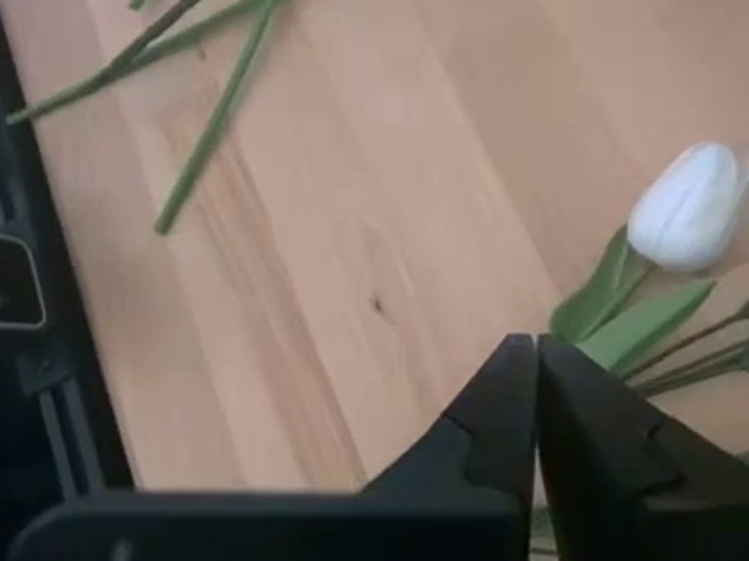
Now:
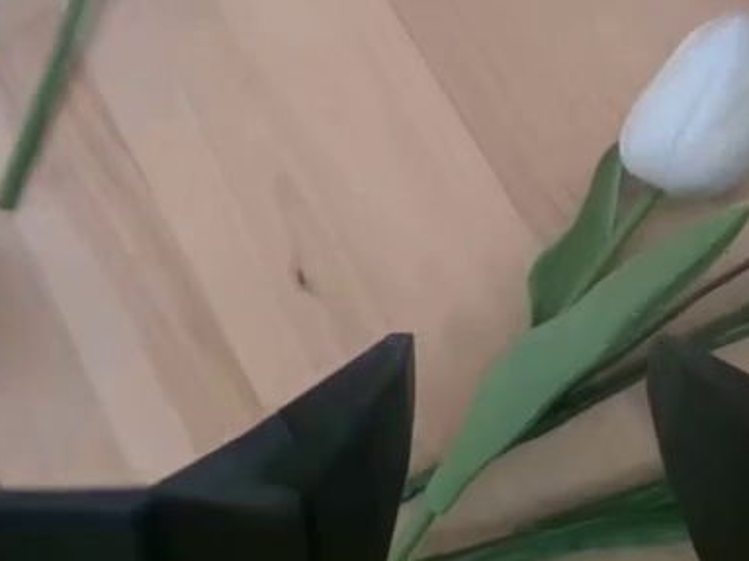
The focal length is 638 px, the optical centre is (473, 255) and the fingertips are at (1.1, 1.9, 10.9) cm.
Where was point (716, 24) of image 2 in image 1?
[699, 149]
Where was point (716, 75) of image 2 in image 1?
[694, 188]
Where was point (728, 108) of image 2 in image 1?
[702, 211]
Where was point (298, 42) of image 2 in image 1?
[391, 126]
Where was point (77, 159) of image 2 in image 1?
[219, 201]
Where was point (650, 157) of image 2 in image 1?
[645, 241]
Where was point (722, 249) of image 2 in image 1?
[691, 312]
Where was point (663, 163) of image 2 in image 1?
[655, 246]
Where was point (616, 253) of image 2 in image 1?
[619, 305]
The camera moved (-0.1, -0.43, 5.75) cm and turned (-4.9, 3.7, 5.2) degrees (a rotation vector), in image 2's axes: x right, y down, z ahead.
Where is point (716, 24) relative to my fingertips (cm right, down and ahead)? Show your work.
Same point in image 1: (699, 149)
Lens distortion: small
Without the rotation = (699, 149) rotated by (4.9, -3.7, -5.2) degrees = (645, 76)
Disparity in x = 645 − 716 = -71 px
Pixels from centre = 645 − 473 = 172 px
Depth = (focal length × move right − pixels from centre × move ahead) ÷ disparity = (638 × (-0.1) − 172 × 5.75) ÷ (-71) = (-63.8 − 989) ÷ (-71) = -1052.8 ÷ (-71) = 14.8 cm
Right of the camera = (x − centre x) × depth ÷ focal length = (716 − 473) × 14.8 ÷ 638 = 5.6 cm
Down from the camera = (y − centre y) × depth ÷ focal length = (24 − 255) × 14.8 ÷ 638 = -5.4 cm
Offset = (right, down, depth) − fingertips = (5.6, -5.4, 14.8) − (1.1, 1.9, 10.9) = (4.5, -7.3, 3.9) cm
If I closed now, would that point be between the fingertips? no
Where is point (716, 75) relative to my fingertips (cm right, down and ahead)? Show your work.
Same point in image 1: (694, 188)
Lens distortion: small
Without the rotation = (694, 188) rotated by (4.9, -3.7, -5.2) degrees = (642, 116)
Disparity in x = 642 − 716 = -74 px
Pixels from centre = 642 − 473 = 169 px
Depth = (focal length × move right − pixels from centre × move ahead) ÷ disparity = (638 × (-0.1) − 169 × 5.75) ÷ (-74) = (-63.8 − 971.75) ÷ (-74) = -1035.55 ÷ (-74) = 14.0 cm
Right of the camera = (x − centre x) × depth ÷ focal length = (716 − 473) × 14.0 ÷ 638 = 5.3 cm
Down from the camera = (y − centre y) × depth ÷ focal length = (75 − 255) × 14.0 ÷ 638 = -3.9 cm
Offset = (right, down, depth) − fingertips = (5.3, -3.9, 14.0) − (1.1, 1.9, 10.9) = (4.2, -5.8, 3.1) cm
If I closed now, would that point be between the fingertips? no
